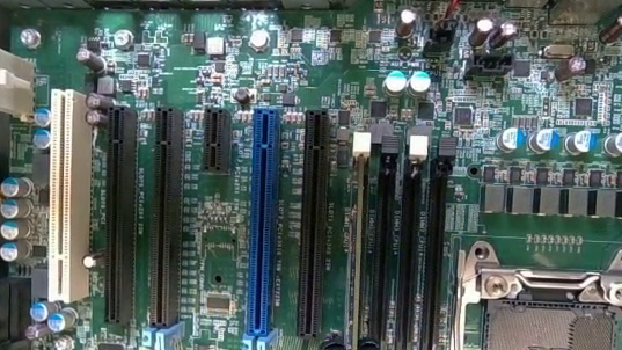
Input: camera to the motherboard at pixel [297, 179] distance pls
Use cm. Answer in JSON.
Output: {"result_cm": 18.7}
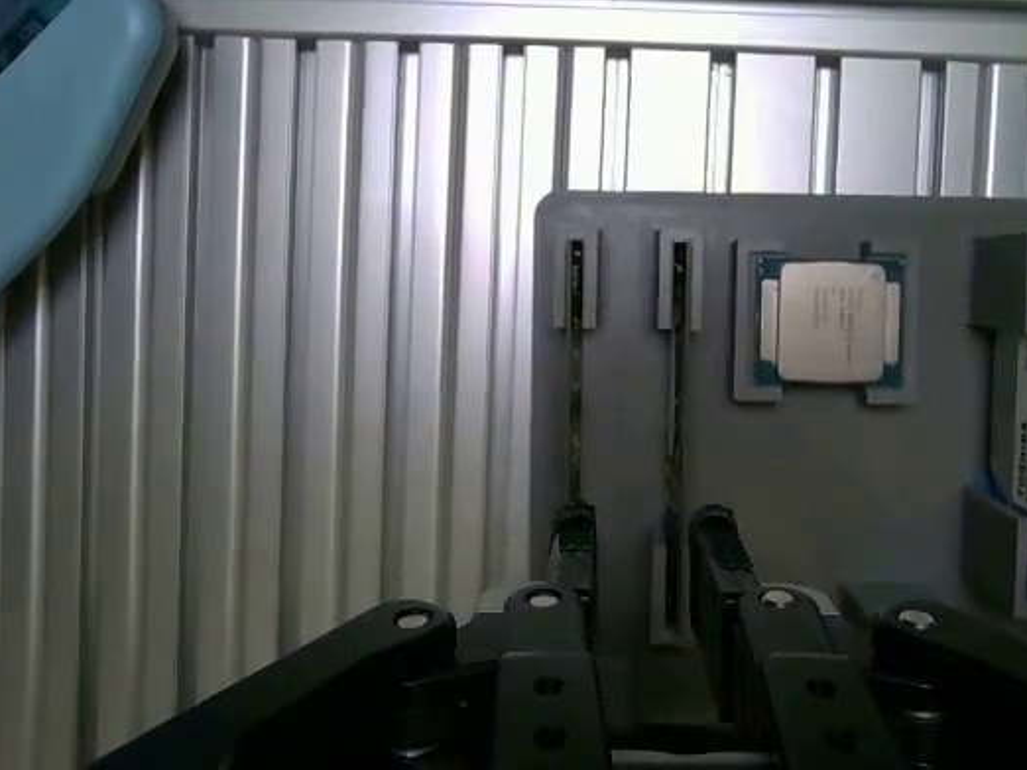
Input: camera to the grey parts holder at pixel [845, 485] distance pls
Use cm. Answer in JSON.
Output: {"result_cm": 28.5}
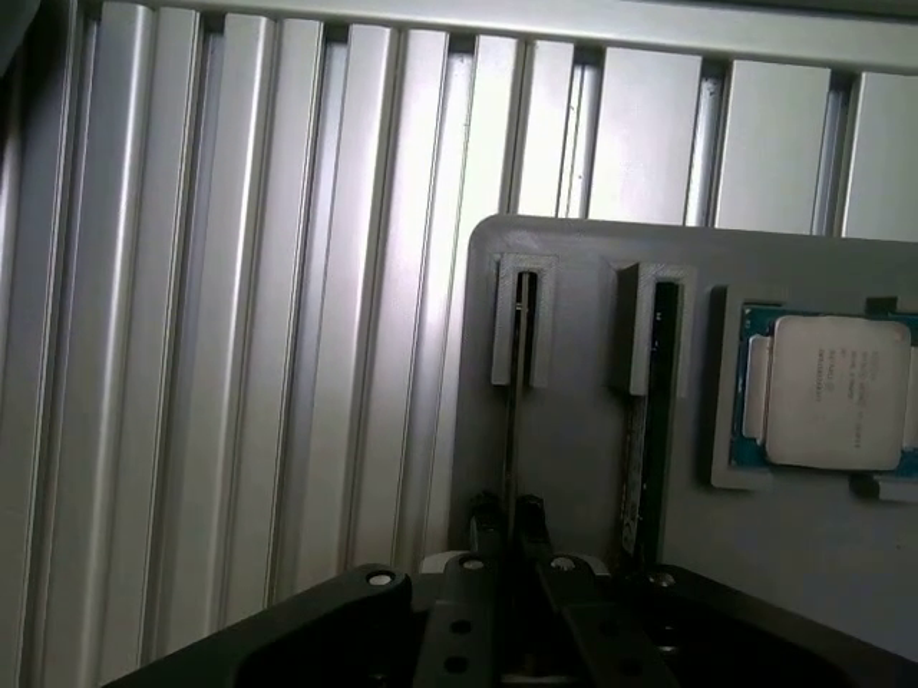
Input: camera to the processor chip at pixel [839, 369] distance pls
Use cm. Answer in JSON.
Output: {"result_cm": 15.5}
